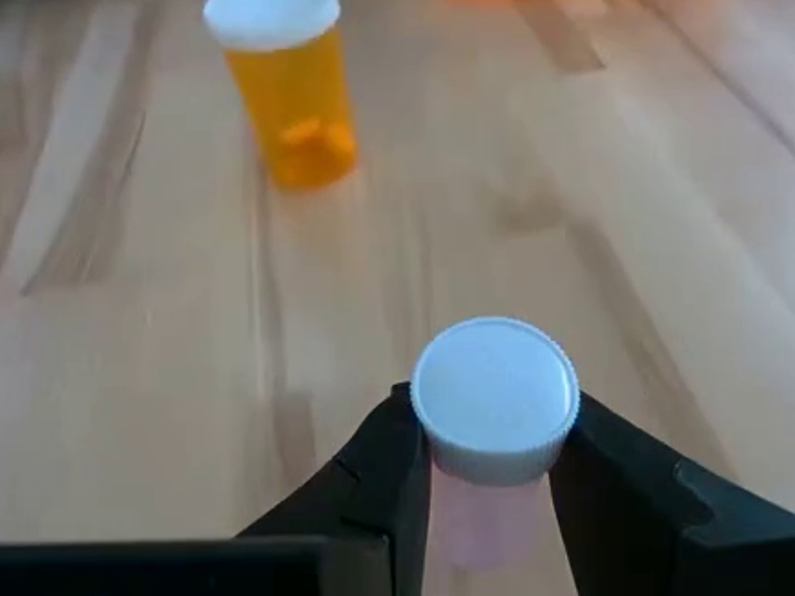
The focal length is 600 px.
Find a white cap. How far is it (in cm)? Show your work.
Position in the image: (495, 380)
Edge pixels: (454, 475), (529, 325)
Apparent span = √((529 − 454)² + (475 − 325)²) = 168 px
True span ≈ 2.7 cm
Depth = focal length × true span / apparent span = 600 × 2.7 / 168 = 9.6 cm
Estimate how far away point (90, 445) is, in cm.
16.9
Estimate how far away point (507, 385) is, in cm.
9.0
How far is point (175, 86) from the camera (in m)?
0.293
